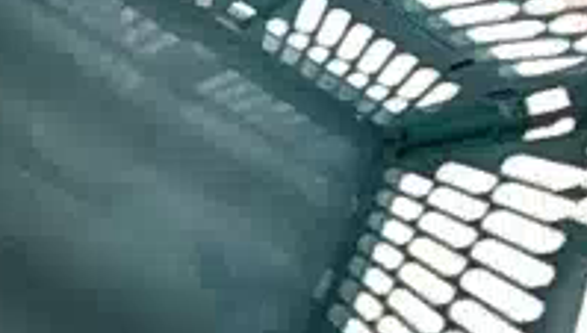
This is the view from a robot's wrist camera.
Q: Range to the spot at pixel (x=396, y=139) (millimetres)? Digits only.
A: 386
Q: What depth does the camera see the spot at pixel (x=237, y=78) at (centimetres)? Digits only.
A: 35.8
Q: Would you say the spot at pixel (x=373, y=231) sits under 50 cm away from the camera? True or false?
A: true
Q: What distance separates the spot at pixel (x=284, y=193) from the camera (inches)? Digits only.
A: 14.3
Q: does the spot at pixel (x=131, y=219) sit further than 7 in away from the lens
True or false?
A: true
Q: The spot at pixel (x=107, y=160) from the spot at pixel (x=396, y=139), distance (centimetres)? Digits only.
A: 16.8
